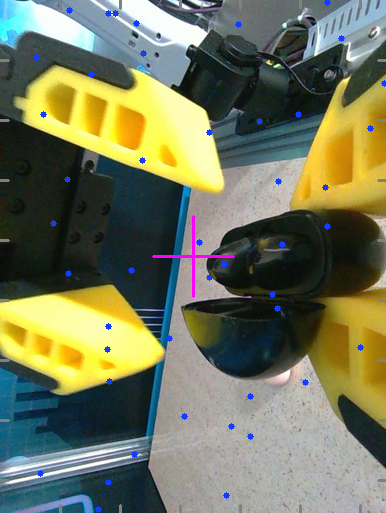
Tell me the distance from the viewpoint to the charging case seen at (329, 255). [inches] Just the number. 2.4
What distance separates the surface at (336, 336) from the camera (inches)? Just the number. 2.7
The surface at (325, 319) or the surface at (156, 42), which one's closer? surface at (325, 319)
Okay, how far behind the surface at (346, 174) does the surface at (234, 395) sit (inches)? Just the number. 16.1
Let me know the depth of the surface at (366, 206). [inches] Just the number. 2.4
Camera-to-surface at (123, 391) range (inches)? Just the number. 29.7
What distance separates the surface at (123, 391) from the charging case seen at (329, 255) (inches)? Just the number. 31.2
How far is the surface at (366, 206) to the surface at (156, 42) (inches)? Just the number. 14.1
